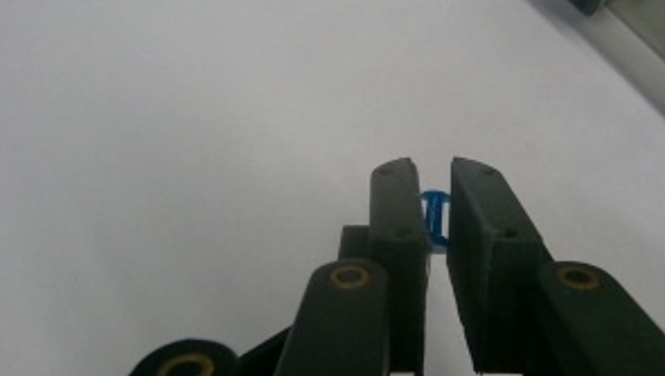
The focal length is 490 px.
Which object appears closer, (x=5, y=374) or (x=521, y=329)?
(x=521, y=329)

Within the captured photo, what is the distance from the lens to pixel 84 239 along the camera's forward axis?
180 millimetres

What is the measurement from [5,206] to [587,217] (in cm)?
20.2

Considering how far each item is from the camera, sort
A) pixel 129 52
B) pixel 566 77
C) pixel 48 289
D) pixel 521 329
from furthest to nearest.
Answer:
pixel 129 52 > pixel 48 289 > pixel 566 77 > pixel 521 329

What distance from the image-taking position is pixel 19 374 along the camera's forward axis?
17.1cm

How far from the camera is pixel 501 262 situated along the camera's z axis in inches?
2.81

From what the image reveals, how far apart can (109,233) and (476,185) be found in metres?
0.139

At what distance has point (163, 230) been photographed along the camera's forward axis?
17.4cm

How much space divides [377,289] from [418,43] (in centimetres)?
12.7

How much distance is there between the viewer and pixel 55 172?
191 mm

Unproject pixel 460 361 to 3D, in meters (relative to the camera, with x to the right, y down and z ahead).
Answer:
(0.038, 0.051, 0.140)

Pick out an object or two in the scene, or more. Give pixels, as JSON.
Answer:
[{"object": "small blue ring", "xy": [433, 217]}]

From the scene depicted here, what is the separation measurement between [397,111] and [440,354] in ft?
0.263

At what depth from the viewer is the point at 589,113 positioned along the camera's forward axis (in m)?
0.152

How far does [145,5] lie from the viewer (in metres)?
0.205

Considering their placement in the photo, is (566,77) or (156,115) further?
(156,115)

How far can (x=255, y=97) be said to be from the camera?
0.181 metres

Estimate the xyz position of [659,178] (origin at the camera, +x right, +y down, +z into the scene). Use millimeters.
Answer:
(101, -3, 141)
